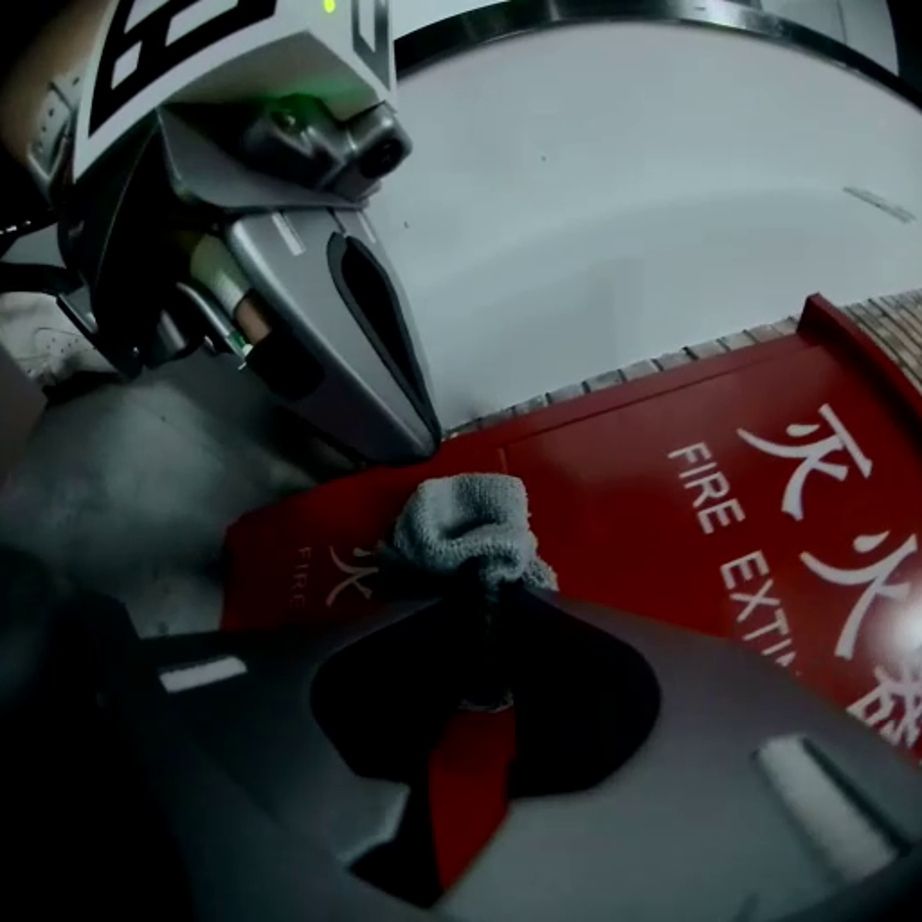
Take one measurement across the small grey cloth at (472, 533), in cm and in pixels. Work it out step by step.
Real size ≈ 6.1 cm
Endpoints: (392, 538), (530, 530)
Size in the image = √((530 − 392)² + (538 − 530)²) = 138 px
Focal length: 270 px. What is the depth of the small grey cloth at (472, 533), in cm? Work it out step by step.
Distance from the camera = focal length × real size / size in the image = 270 × 6.1 / 138 = 11.9 cm
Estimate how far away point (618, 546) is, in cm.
10.3
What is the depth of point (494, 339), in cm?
35.5
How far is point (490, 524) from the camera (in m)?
0.116
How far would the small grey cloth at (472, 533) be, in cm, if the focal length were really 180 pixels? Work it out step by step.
Distance from the camera = focal length × real size / size in the image = 180 × 6.1 / 138 = 8.0 cm
